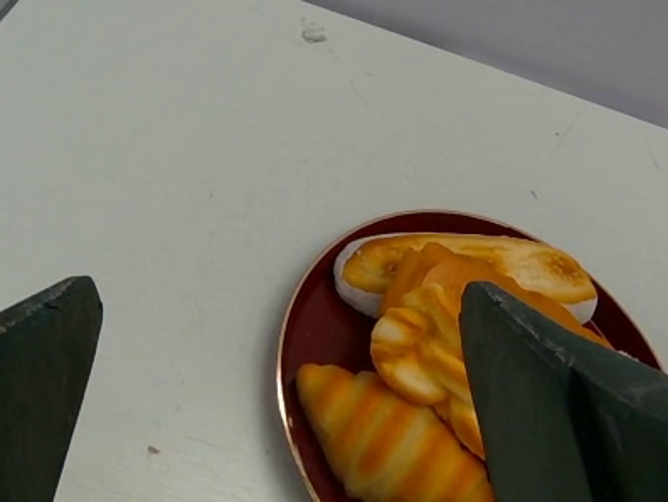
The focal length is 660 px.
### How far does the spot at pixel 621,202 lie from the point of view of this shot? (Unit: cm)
65.2 cm

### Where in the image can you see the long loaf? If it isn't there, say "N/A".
535,265

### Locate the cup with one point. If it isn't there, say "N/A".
N/A

